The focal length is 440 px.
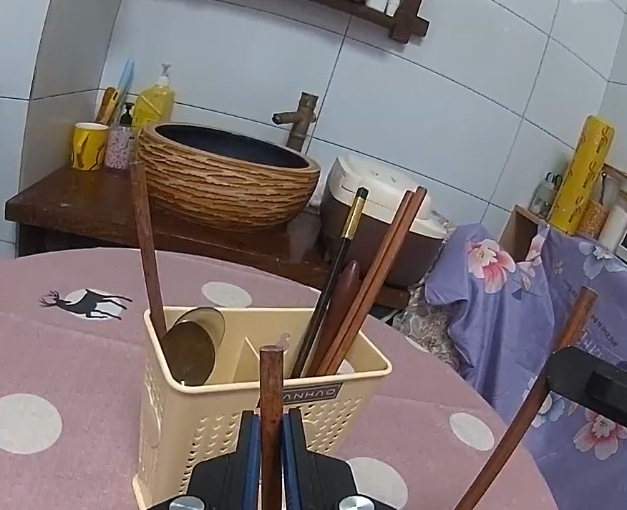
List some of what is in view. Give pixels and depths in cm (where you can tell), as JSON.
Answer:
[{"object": "brass spoon", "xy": [189, 350], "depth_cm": 22.7}, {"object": "cream perforated utensil holder", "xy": [248, 400]}, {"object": "woven basin", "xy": [228, 182], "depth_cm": 74.4}]

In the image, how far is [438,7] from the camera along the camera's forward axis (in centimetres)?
105.2

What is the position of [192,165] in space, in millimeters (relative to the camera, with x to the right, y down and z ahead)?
(-206, -159, 729)

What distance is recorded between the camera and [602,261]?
92.4 cm

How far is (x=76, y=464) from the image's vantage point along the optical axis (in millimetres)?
272

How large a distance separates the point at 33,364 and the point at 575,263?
1.168 m

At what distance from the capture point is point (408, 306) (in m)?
0.854

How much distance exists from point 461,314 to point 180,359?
706mm

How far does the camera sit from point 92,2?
2.508 feet

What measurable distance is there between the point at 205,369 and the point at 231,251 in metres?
0.523

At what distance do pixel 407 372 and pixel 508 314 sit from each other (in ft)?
1.282

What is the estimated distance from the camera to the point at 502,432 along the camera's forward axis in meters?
0.505

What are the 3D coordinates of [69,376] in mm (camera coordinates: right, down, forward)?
(-227, 109, 353)

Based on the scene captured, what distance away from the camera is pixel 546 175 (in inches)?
50.78

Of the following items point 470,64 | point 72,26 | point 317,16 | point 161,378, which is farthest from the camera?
point 470,64

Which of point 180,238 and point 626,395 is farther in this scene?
point 180,238

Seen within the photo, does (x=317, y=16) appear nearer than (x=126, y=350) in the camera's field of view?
No

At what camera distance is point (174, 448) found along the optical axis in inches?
8.11
